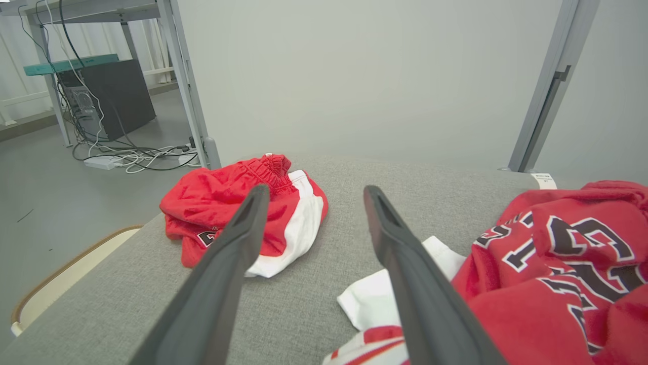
1. Give me the range from the camera to the spot at pixel (173, 15). No need to be exact.
around 0.75 m
2. Compare the depth of the spot at pixel (285, 298) and the spot at pixel (124, 148); which is closer to the camera?
the spot at pixel (285, 298)
3. quick q: the spot at pixel (526, 87) under 1 m from the cam?
yep
4. Who's farther from the camera here, the spot at pixel (72, 190) or the spot at pixel (506, 28)?
the spot at pixel (72, 190)
5. How far away from the viewer does the spot at pixel (460, 307) sit? No need to be exact.
around 0.06 m
6. Could you work out the distance between the spot at pixel (124, 148) and the spot at pixel (285, 298)? No need to be exact.
around 1.69 m
